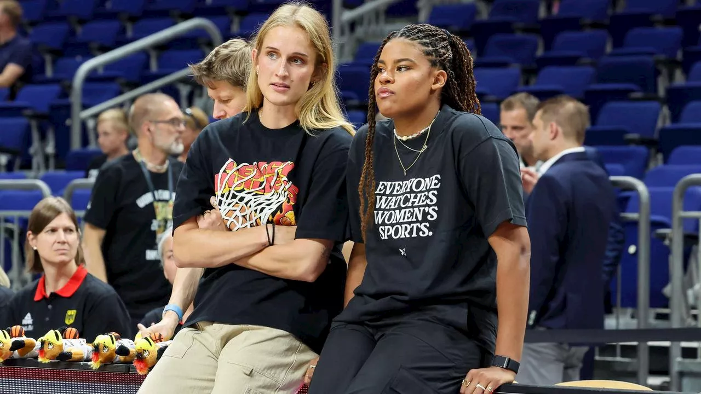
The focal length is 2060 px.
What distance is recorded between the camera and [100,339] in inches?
233

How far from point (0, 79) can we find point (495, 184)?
56.3 ft

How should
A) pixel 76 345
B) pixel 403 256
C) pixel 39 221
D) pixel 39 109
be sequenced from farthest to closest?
pixel 39 109, pixel 39 221, pixel 76 345, pixel 403 256

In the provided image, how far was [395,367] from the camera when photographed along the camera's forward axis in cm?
484

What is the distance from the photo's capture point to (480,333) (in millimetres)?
5090

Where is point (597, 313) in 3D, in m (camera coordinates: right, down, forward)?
(1.20, 0.57, 10.00)

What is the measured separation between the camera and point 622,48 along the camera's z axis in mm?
18500

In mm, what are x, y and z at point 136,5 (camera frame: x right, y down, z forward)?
(-2662, -2389, 25625)

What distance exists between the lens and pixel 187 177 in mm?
5734

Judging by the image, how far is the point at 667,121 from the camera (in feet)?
56.1

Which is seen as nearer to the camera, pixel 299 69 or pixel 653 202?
pixel 299 69

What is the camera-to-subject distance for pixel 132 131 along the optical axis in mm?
14437

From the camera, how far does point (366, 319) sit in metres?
5.15

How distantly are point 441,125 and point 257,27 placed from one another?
4.84ft

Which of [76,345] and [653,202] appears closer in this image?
[76,345]

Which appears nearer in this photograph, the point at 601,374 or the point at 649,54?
the point at 601,374

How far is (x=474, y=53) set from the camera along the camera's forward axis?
20.6m

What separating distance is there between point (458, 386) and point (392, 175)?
0.65 meters

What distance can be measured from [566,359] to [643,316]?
1019 millimetres

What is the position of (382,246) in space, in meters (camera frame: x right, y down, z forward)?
(0.08, 0.13, 5.22)

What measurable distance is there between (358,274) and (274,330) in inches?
12.3

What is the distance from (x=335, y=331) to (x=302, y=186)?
0.47 m

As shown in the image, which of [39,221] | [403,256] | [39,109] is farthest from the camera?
[39,109]
